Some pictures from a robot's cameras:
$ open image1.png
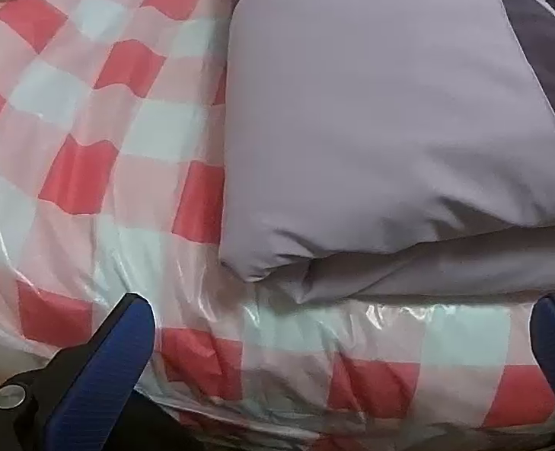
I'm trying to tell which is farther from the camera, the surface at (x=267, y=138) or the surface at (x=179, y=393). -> The surface at (x=179, y=393) is further.
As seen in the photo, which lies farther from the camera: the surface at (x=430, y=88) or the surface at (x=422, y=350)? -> The surface at (x=422, y=350) is deeper.
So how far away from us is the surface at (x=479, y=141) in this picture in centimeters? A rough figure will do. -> The depth is 19 centimeters.
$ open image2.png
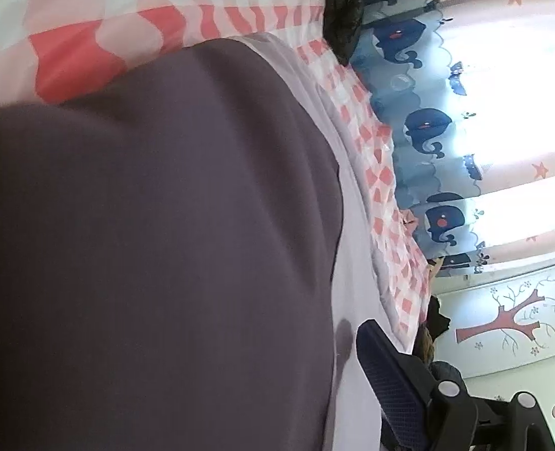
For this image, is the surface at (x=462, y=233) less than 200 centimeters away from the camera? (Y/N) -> Y
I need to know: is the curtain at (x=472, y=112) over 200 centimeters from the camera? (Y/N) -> N
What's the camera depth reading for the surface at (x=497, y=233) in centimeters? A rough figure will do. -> Maybe 141 centimeters.
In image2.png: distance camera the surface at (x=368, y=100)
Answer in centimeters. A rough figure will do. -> About 108 centimeters.
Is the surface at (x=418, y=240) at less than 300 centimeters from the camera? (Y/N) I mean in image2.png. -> Y
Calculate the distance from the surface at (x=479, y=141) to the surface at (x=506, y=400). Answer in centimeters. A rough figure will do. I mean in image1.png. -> approx 19 centimeters
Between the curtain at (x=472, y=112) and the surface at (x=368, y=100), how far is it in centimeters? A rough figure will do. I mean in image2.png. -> Approximately 49 centimeters.
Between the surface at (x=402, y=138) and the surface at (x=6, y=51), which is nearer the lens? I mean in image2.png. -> The surface at (x=6, y=51) is nearer the lens.
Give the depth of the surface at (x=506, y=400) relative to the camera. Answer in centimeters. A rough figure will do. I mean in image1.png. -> About 27 centimeters.
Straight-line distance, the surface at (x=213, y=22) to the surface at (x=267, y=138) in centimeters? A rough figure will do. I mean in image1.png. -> ~24 centimeters
